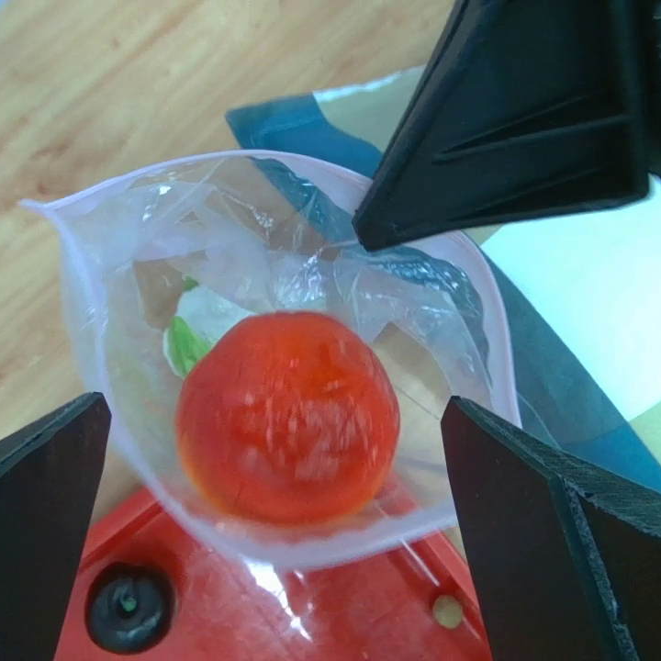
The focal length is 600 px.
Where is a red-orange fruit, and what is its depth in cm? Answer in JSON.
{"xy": [290, 415], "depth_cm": 17.2}
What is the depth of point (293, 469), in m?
0.17
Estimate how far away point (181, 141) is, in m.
0.50
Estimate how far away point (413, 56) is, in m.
0.52
